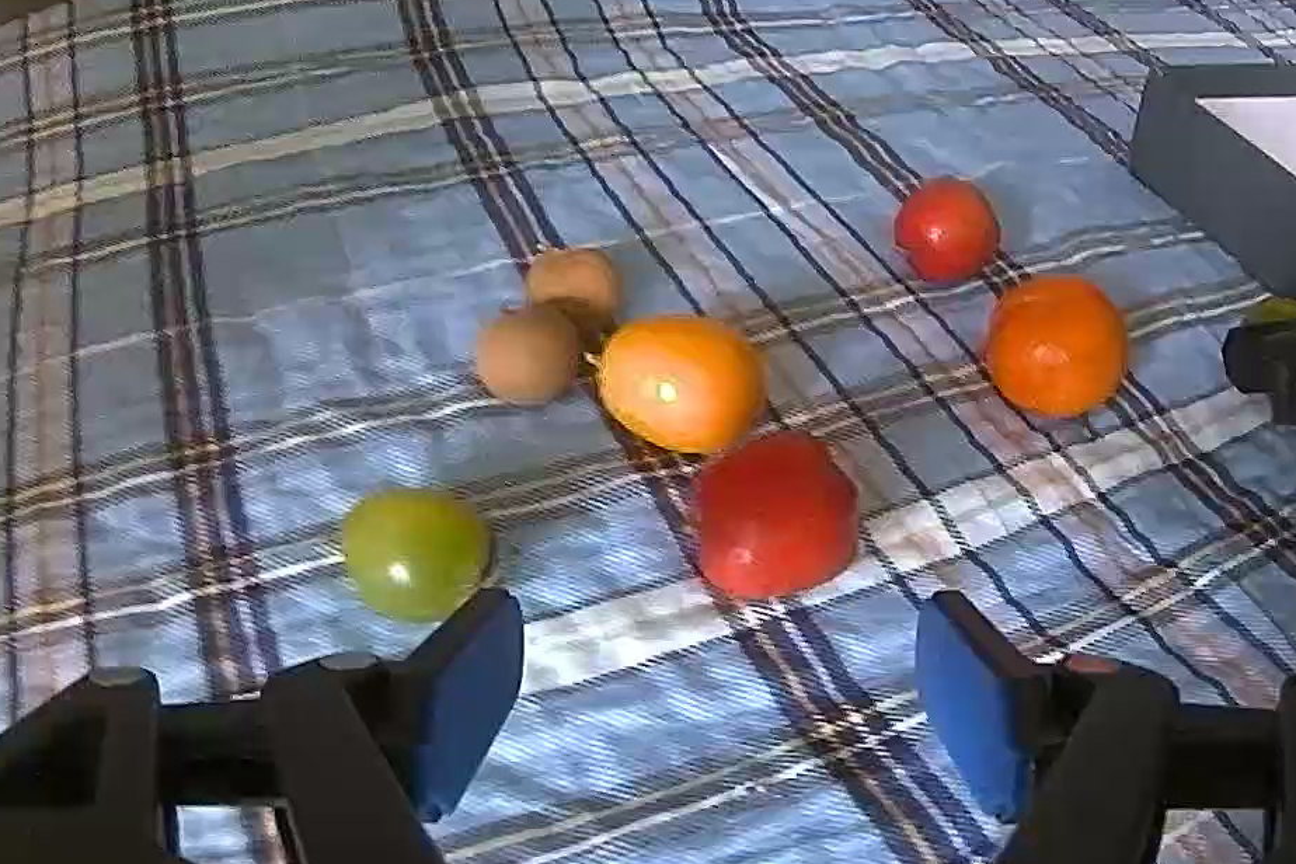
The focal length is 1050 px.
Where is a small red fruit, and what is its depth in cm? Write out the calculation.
Location: (944, 226)
Edge pixels: (922, 183), (970, 280)
Size in the image = √((970 - 922)² + (280 - 183)²) = 108 px
Real size ≈ 3.1 cm
Depth = focal length · real size / size in the image = 1050 · 3.1 / 108 = 30.1 cm
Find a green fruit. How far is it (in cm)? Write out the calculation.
Location: (415, 549)
Edge pixels: (412, 624), (420, 488)
Size in the image = √((420 - 412)² + (624 - 488)²) = 136 px
Real size ≈ 2.7 cm
Depth = focal length · real size / size in the image = 1050 · 2.7 / 136 = 20.8 cm
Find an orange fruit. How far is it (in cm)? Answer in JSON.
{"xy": [682, 379], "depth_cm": 23.5}
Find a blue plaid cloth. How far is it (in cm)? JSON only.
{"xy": [163, 272], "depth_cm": 28.0}
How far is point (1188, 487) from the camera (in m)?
0.253
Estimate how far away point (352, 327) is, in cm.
27.0
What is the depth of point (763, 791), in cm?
18.3
